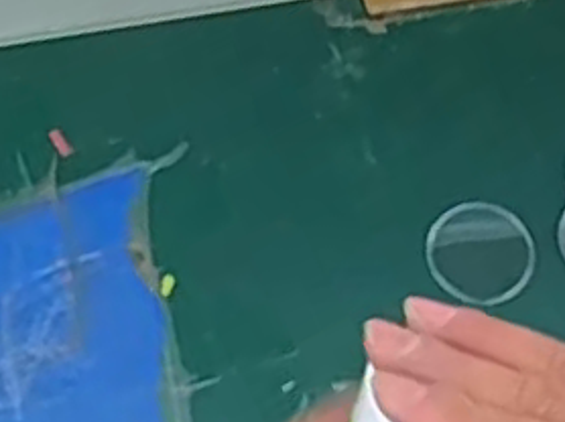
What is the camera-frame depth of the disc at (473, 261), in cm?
49.8
